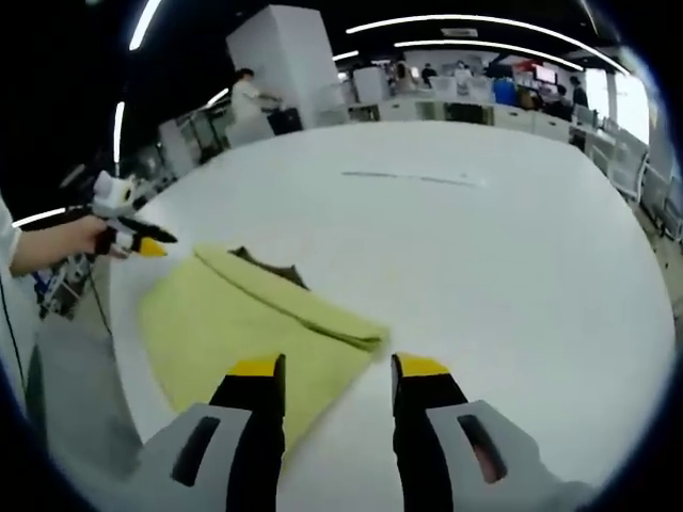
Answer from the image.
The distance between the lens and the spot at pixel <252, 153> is 106.7 centimeters.
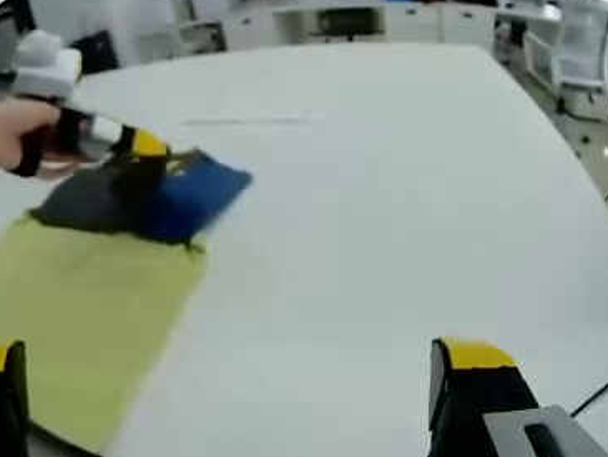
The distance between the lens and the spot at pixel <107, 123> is 29.3 centimeters.
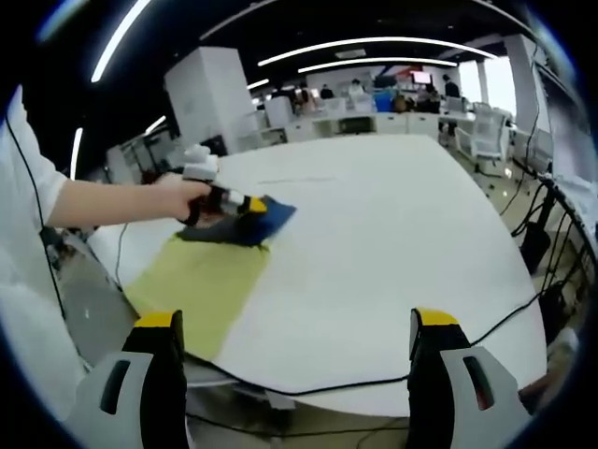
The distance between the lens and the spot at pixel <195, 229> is 52.1 centimeters.
